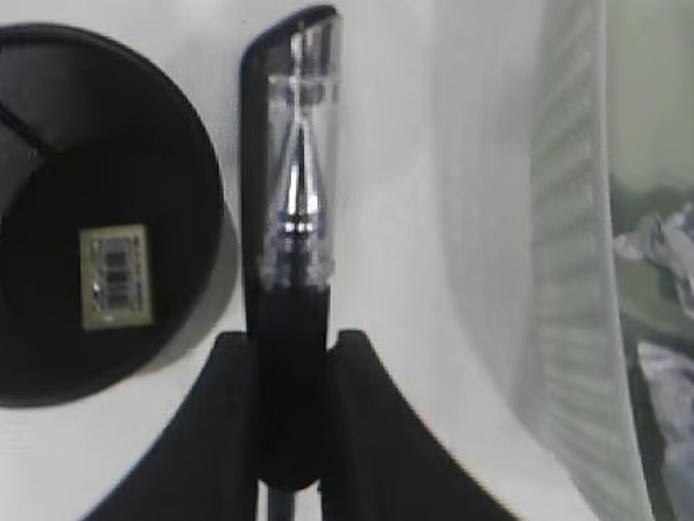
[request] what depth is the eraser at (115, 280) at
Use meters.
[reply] 0.259
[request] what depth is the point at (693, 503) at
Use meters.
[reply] 0.255
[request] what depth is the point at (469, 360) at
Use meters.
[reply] 0.278
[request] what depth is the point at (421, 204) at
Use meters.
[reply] 0.282
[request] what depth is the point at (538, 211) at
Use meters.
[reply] 0.248
